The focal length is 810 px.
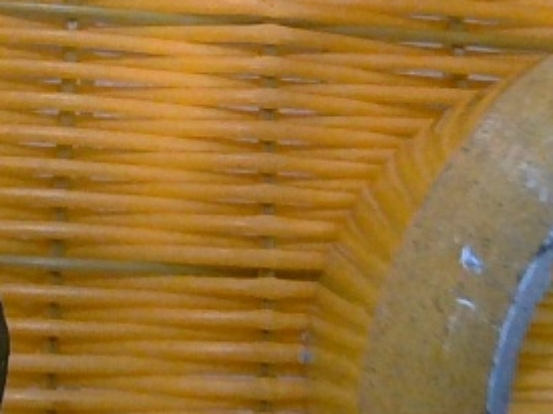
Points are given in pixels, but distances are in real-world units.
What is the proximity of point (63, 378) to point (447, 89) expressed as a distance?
8.2cm

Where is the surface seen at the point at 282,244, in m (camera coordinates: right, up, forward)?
(0.001, -0.006, 0.138)

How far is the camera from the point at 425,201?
8.9cm

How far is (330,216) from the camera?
139 mm

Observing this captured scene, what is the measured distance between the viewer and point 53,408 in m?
0.131

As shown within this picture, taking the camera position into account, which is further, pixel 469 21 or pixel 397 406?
pixel 469 21

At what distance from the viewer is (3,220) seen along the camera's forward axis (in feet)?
0.436

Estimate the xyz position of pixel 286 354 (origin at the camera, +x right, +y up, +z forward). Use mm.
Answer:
(2, -24, 135)

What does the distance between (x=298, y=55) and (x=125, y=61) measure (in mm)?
31

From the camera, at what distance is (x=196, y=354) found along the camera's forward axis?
0.134m

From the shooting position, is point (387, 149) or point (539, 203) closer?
point (539, 203)

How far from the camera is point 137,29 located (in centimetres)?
14.0

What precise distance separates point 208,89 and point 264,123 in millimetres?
12

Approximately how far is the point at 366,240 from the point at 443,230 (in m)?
0.021

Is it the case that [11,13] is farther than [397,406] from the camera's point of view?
Yes

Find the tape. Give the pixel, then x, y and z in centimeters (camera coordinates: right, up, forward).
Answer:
[451, 330], at (1.9, -1.3, 8.8)

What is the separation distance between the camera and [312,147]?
140mm

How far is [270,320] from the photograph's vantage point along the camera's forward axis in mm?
135
